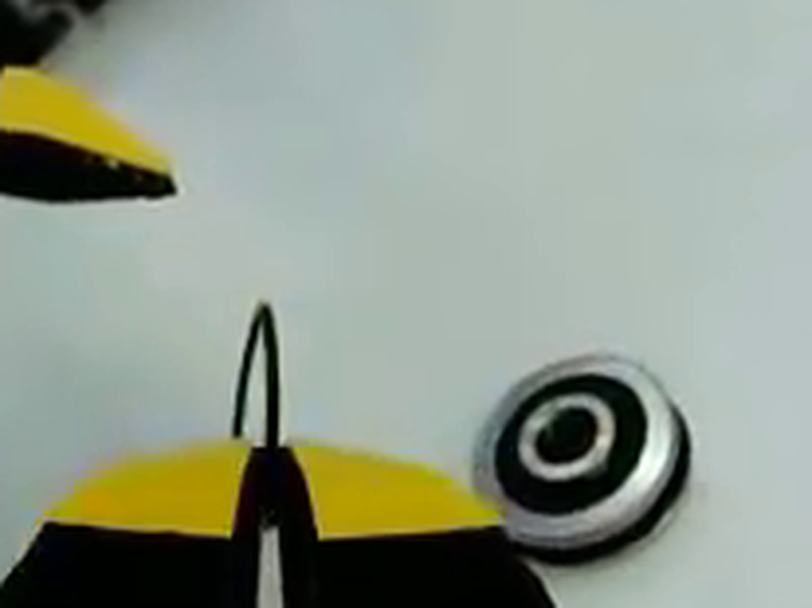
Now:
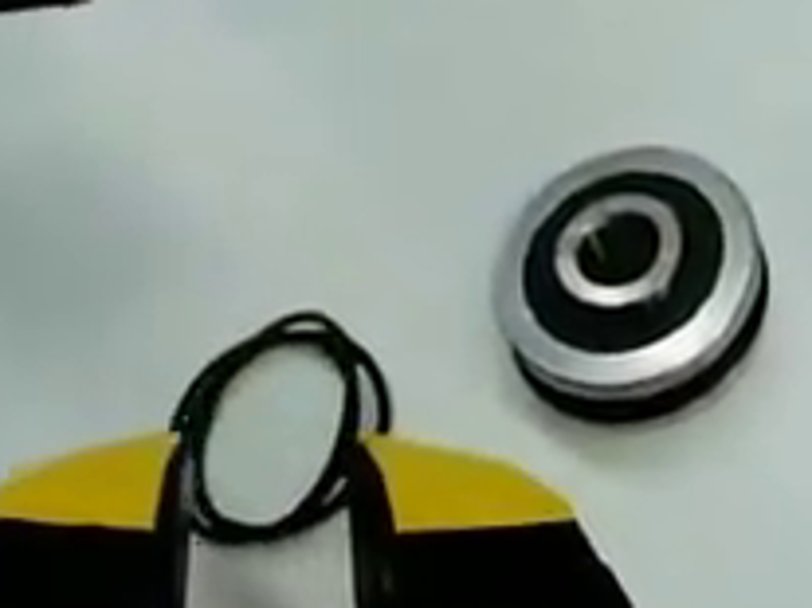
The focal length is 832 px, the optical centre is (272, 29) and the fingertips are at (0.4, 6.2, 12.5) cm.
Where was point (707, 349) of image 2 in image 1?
[632, 507]
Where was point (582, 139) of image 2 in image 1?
[548, 341]
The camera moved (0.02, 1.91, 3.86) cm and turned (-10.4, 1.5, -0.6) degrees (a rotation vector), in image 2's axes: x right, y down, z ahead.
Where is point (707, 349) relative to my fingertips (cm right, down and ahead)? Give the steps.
Same point in image 1: (632, 507)
Lens distortion: too large to triangulate
Estimated depth ~ 9.8 cm
Right of the camera ~ 6.0 cm
Down from the camera ~ 4.4 cm
Offset = (right, down, depth) - fingertips = (6.0, 4.4, 9.8) - (0.4, 6.2, 12.5) = (5.6, -1.8, -2.7) cm
Between the fingers? no
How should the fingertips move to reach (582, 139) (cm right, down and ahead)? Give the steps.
Same point in image 1: (548, 341)
Lens distortion: too large to triangulate
Estimated depth ~ 15.6 cm
Right of the camera ~ 6.2 cm
Down from the camera ~ 2.2 cm
Offset = (right, down, depth) - fingertips = (6.2, 2.2, 15.6) - (0.4, 6.2, 12.5) = (5.8, -4.0, 3.1) cm
Between the fingers? no
